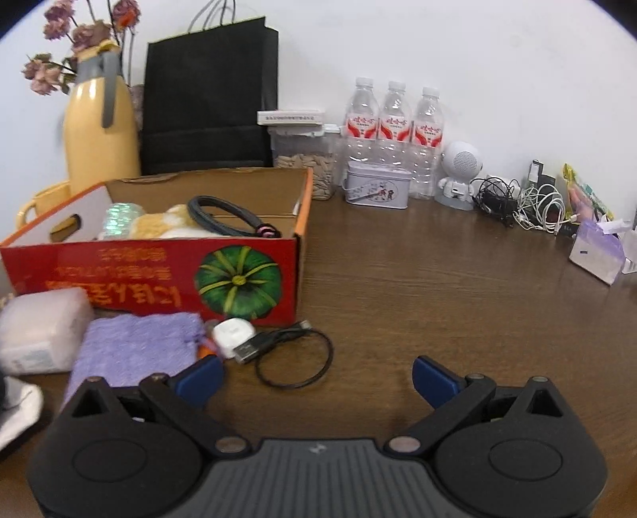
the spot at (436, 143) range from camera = 18.6 in.
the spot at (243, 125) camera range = 16.9 in.
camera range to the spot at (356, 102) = 18.6 in.
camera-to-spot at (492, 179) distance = 19.4 in.
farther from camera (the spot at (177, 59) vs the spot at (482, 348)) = The spot at (177, 59).
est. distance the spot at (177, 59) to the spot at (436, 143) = 19.9 in.
